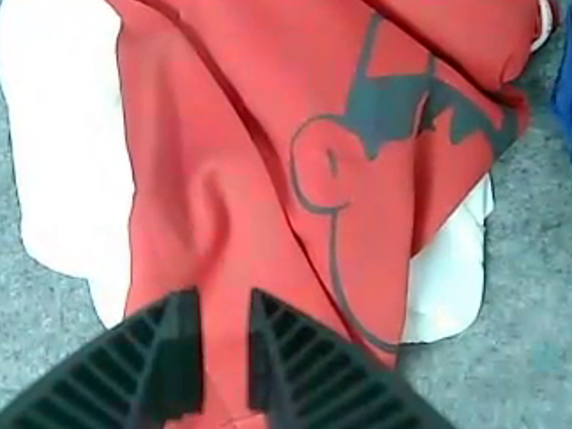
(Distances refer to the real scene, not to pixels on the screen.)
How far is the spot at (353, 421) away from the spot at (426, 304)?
0.184 meters

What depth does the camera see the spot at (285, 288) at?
0.231 meters

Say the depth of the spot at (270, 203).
0.226 meters

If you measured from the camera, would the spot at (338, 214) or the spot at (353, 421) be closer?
the spot at (353, 421)

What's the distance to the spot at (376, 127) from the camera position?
0.227 meters

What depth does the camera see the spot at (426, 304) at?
0.279 meters

